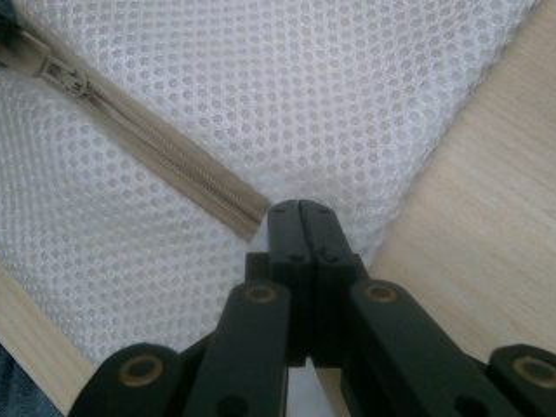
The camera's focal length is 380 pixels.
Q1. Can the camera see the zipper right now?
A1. Yes.

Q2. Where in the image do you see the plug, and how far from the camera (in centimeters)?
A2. No plug in view.

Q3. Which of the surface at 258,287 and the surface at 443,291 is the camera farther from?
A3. The surface at 443,291.

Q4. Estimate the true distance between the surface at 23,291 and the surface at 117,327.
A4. 4.5 centimetres.

